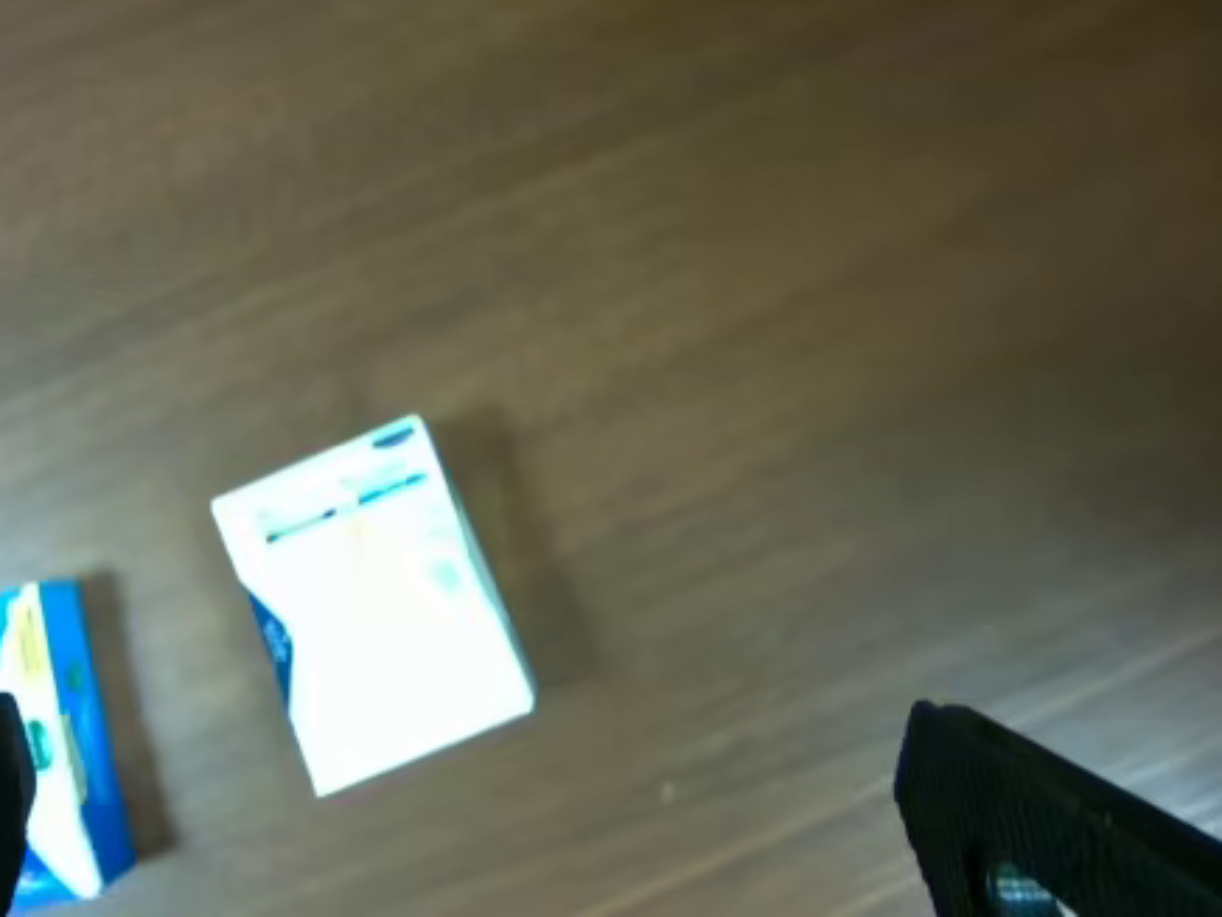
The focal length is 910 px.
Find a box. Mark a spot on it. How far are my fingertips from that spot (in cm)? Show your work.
Where the fingertips would meet: pixel (486, 743), depth: about 9.5 cm
Box: pixel (388, 635), depth: about 31.0 cm
Forward = object depth - fingertip depth = 31.0 - 9.5 = 21.5 cm
Right of the fingertips: about -3.4 cm
Down from the fingertips: about 4.2 cm
Straight-line distance = sqrt(forward^2 + right^2 + down^2) = sqrt(21.5^2 + (-3.4)^2 + 4.2^2) = 22.2 cm
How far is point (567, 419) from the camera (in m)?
0.35
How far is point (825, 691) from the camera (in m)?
0.33
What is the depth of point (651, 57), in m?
0.37
